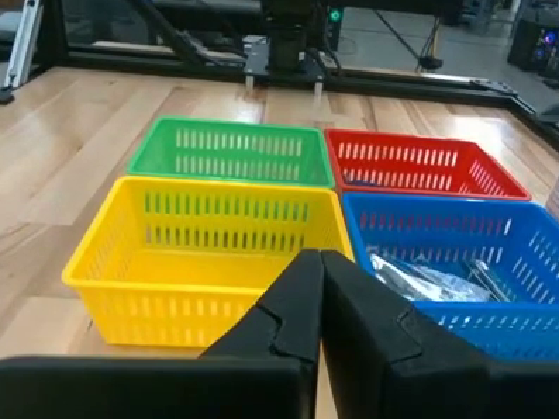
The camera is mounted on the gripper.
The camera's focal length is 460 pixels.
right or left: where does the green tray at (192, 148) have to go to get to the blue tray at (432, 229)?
Right.
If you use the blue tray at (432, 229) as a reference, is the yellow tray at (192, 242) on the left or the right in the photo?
Left.
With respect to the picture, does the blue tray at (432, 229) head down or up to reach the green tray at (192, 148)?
Up.
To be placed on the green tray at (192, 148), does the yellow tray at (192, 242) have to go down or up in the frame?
Up.
